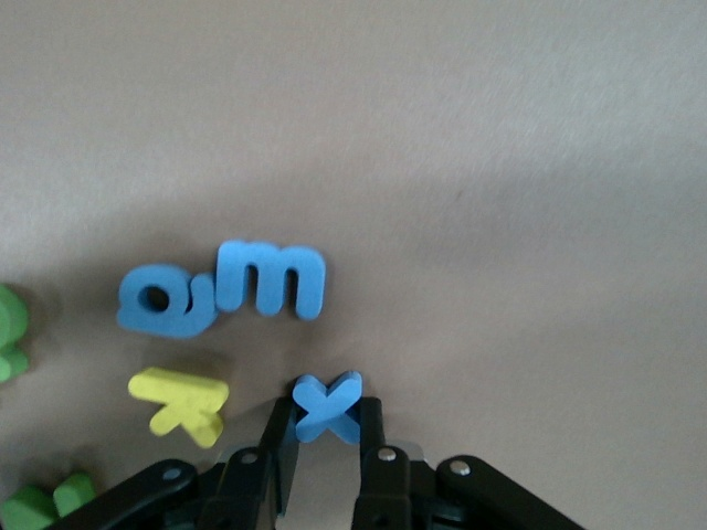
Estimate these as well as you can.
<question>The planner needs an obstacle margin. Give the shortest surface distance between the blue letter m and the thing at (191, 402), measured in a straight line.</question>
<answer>around 2.7cm</answer>
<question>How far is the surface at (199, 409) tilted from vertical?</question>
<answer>around 81°</answer>
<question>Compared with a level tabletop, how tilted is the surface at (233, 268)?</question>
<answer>around 3°</answer>
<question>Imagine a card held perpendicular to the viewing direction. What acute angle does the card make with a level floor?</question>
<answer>around 6°</answer>
